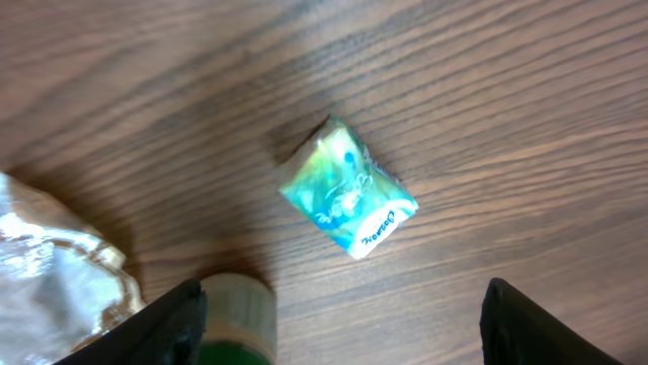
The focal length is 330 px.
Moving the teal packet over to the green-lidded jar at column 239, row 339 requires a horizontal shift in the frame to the left.
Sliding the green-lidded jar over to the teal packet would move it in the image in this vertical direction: up.
